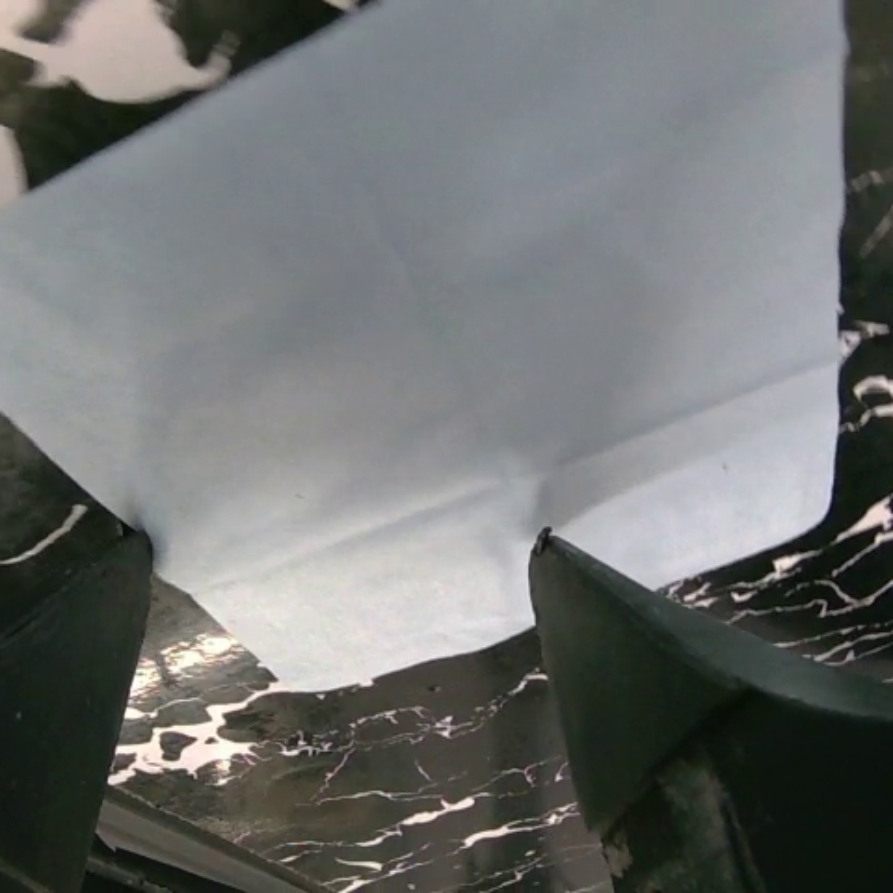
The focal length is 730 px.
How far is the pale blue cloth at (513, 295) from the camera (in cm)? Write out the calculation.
Physical size ~ 13.7 cm
Edge pixels: (49, 456), (841, 183)
Size in pixels = sqrt((841 - 49)**2 + (456 - 183)**2) = 838 px
Distance = focal length * physical size / size in pixels = 730 * 13.7 / 838 = 11.9 cm
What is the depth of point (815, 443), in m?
0.144
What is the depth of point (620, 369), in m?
0.128
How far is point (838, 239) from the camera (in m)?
0.114
